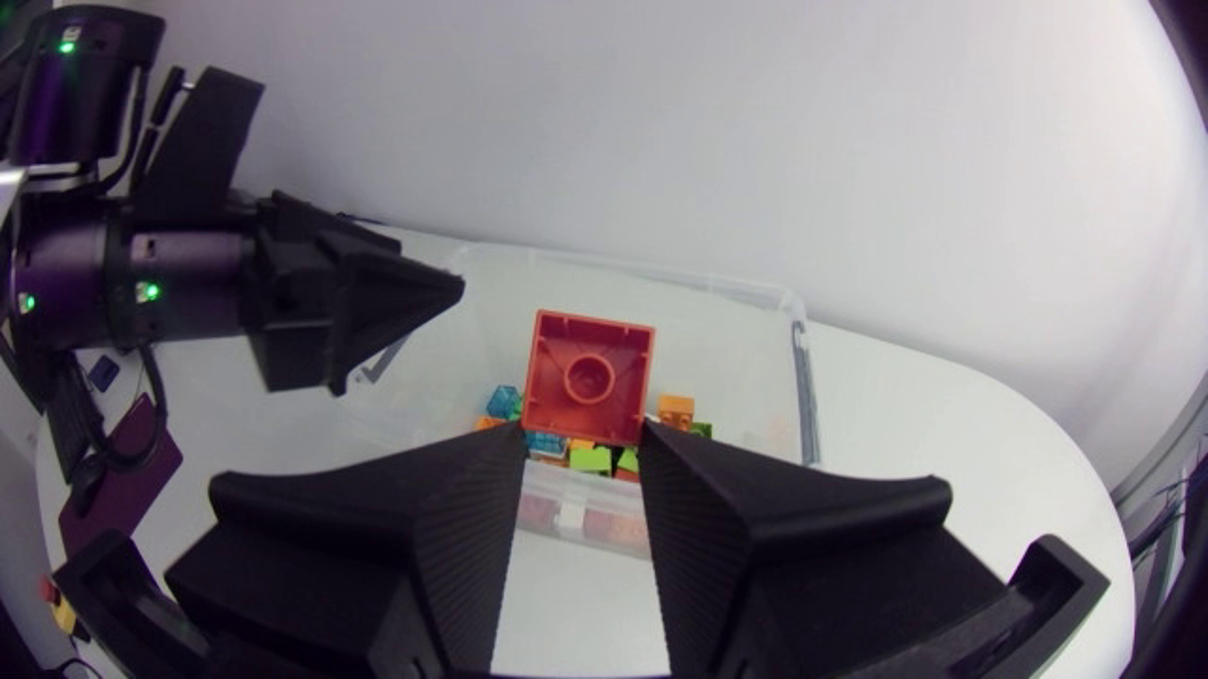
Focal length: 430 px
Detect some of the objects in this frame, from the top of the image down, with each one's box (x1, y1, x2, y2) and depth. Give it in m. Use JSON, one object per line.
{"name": "clear plastic bin", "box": [342, 245, 819, 556], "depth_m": 0.334}
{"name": "blue toy block", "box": [487, 385, 521, 421], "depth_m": 0.409}
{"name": "orange toy block", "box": [657, 394, 695, 432], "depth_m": 0.365}
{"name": "blue toy block", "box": [528, 432, 566, 458], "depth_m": 0.372}
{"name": "green toy block", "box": [568, 447, 612, 475], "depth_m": 0.324}

